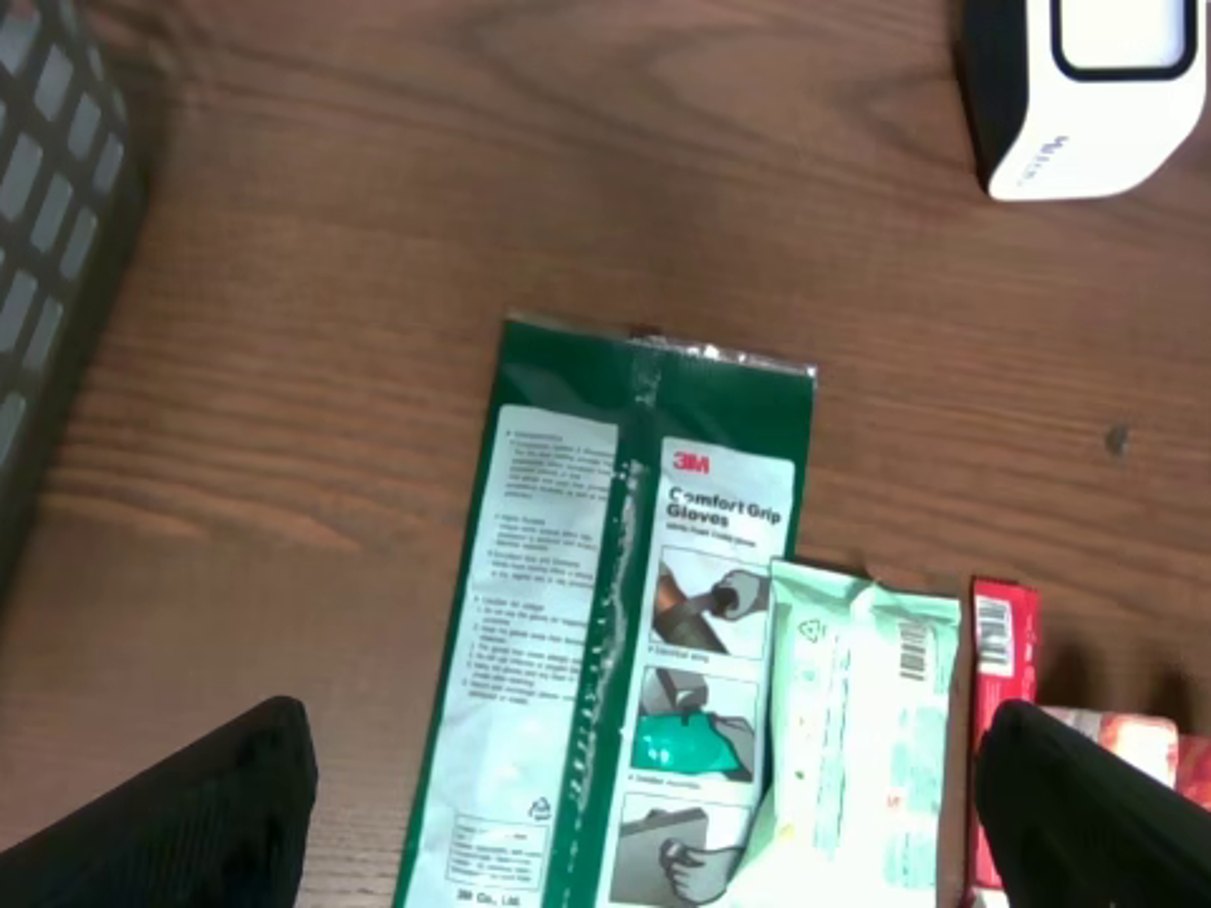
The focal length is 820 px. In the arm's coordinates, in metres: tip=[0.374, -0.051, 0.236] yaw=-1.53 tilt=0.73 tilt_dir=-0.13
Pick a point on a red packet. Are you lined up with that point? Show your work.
Red packet: at (1005, 604)
Spot straight below the gripper: (546, 695)
Error right in the picture ≈ 0.199 m
Error up in the picture ≈ 0.039 m
Picture right, in the arm's axes = (cos(yaw), sin(yaw)) = (cos(-1.53), sin(-1.53)) = (0.041, -0.999)
Picture up, in the arm's axes = (-sin(yaw), cos(yaw)) = (0.999, 0.041)
Move = error right · picture right + error up · picture up = 0.199 · (0.041, -0.999) + 0.039 · (0.999, 0.041) = (0.047, -0.197) m
New position = tip + move = (0.374, -0.051) + (0.047, -0.197) = (0.421, -0.248) m
Length of the move = √(0.047² + (-0.197)²) = 0.203 m
Lined up (within 0.02 m)? 0.203 ≥ 0.02, so no
